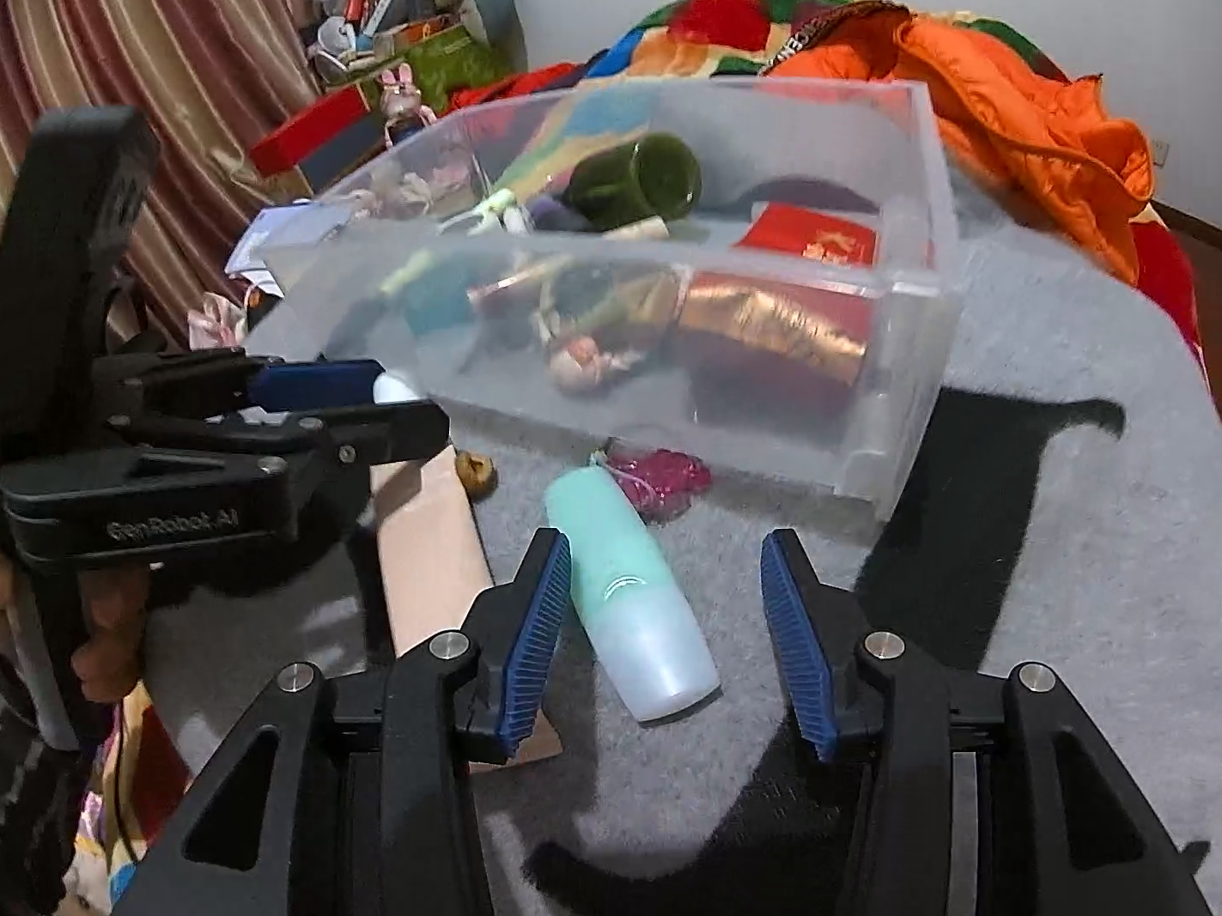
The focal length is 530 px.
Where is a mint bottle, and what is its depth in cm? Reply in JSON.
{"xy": [629, 591], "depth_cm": 11.4}
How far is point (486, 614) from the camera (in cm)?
8.7
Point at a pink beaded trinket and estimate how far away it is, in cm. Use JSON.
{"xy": [659, 476], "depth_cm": 15.0}
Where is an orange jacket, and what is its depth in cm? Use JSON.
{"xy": [1058, 128], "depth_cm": 31.1}
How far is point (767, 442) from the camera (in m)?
0.138
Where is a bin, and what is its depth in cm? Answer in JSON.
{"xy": [586, 258], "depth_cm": 11.1}
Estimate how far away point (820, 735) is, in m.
0.066
